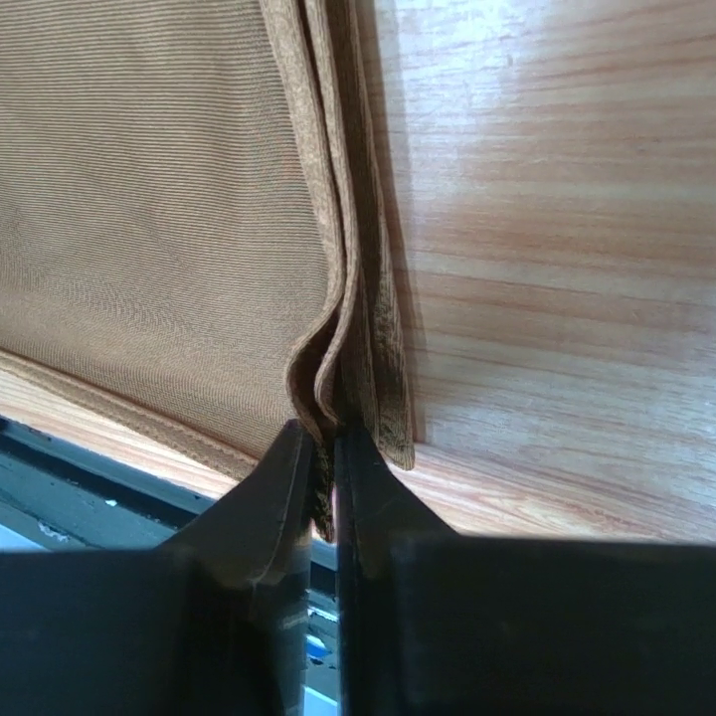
Query: Does the cloth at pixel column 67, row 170 sit on the left-hand side of the gripper in this picture? True or false?
Result: True
Query: what depth is the cloth at
A rough figure will do.
Result: Close to 6 inches.
